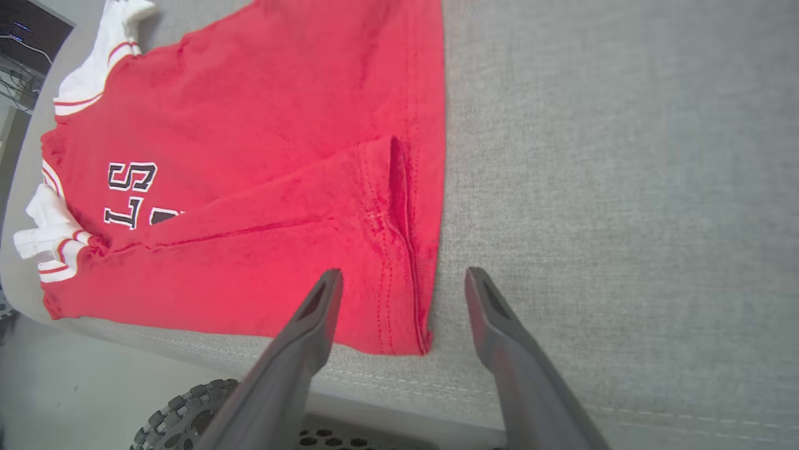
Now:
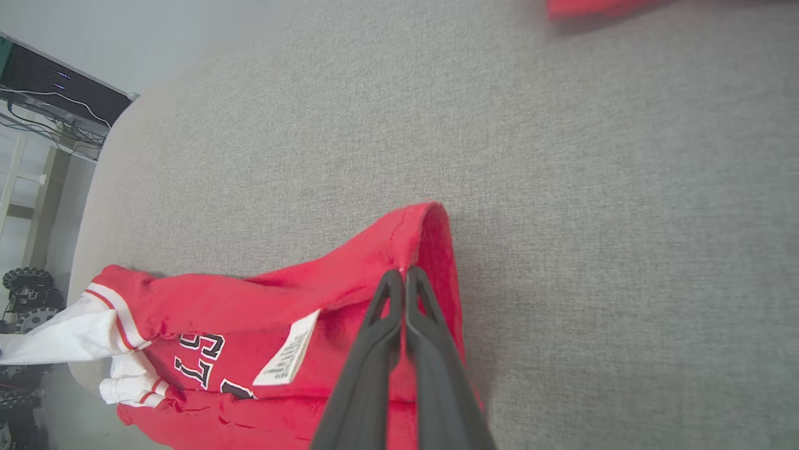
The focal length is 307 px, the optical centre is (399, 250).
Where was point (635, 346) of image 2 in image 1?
[575, 66]
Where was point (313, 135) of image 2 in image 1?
out of view
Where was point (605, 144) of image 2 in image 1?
out of view
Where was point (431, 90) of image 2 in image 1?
out of view
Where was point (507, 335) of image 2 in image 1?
[455, 93]
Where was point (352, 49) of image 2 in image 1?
out of view
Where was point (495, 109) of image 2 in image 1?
out of view
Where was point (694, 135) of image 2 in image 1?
out of view
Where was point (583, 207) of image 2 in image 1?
out of view
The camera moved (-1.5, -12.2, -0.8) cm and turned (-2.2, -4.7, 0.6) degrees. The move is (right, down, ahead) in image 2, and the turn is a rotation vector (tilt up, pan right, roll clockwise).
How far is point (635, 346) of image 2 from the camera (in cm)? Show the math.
Match in image 1: (575, 66)
Lens distortion: small
Without the rotation = (575, 66) rotated by (2.2, 4.7, -0.6) degrees = (613, 37)
Parallax in y = 37 − 346 = -309 px
Pixels from centre = 37 − 250 = -213 px
Depth = (focal length × move down − pixels from centre × move ahead) / parallax = (307 × (-12.2) − (-213) × (-0.8)) / (-309) = (-3745.4 − 170.4) / (-309) = -3915.8 / (-309) = 12.7 cm
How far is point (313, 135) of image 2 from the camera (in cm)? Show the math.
Match in image 1: out of view, so can't triangulate
Depth ≈ 23.5 cm
